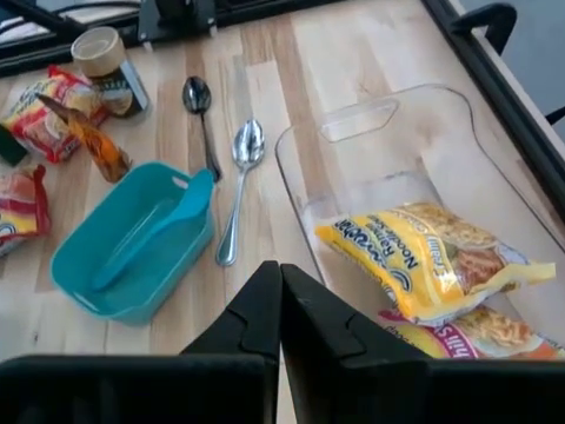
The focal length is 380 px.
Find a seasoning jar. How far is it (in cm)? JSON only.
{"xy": [99, 54], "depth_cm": 43.3}
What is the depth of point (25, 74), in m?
0.628
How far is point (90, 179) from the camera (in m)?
0.485
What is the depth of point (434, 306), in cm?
25.8
